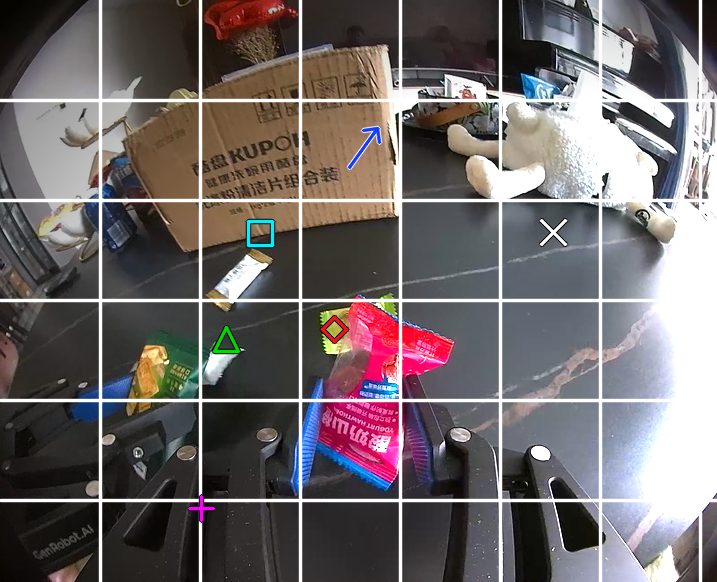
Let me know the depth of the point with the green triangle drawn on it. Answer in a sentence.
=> The camera is separated from the point with the green triangle drawn on it by 182mm.
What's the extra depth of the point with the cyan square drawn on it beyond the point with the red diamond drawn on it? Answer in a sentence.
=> From the viewpoint, the point with the cyan square drawn on it is farther than the point with the red diamond drawn on it by approximately 81mm.
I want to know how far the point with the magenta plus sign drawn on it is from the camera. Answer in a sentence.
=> Measured from the camera, the point with the magenta plus sign drawn on it is 50mm away.
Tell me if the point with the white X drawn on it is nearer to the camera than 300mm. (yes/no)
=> yes
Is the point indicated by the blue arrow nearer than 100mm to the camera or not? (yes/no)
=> no
